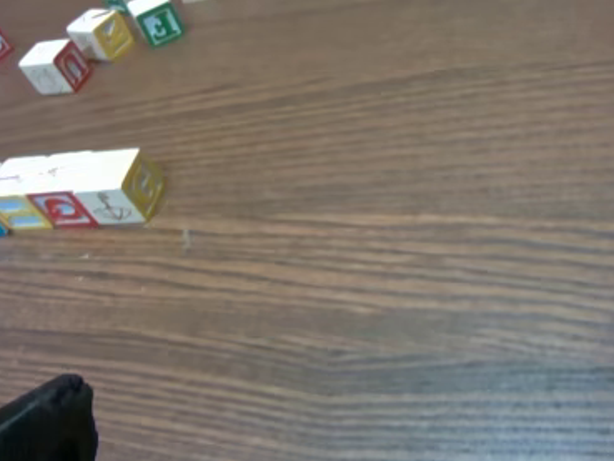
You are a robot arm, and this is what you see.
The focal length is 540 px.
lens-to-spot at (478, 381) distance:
0.197m.
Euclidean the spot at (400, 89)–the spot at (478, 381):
0.192m.
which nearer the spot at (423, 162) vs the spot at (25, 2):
The spot at (423, 162).
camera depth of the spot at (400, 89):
0.324m.
